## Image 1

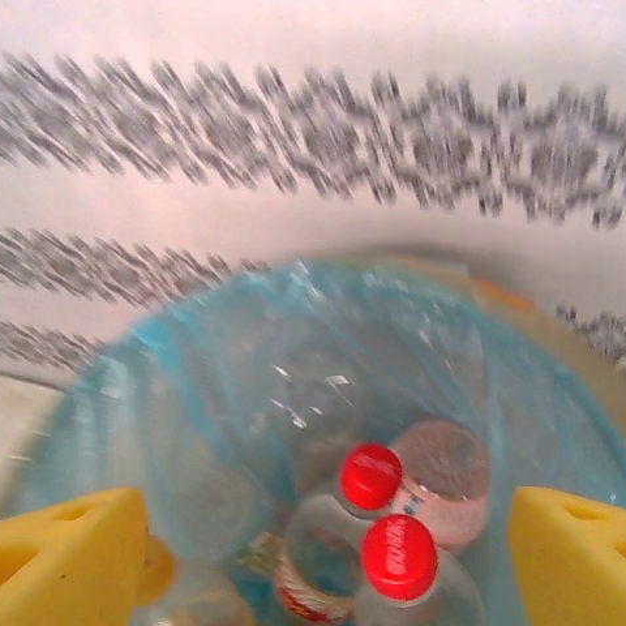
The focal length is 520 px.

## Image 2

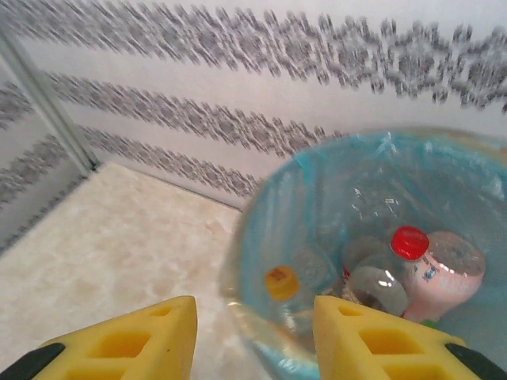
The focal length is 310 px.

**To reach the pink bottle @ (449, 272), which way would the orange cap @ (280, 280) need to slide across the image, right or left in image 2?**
right

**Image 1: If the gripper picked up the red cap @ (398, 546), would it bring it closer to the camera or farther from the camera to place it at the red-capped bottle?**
farther

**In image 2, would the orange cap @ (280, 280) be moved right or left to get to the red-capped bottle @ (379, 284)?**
right

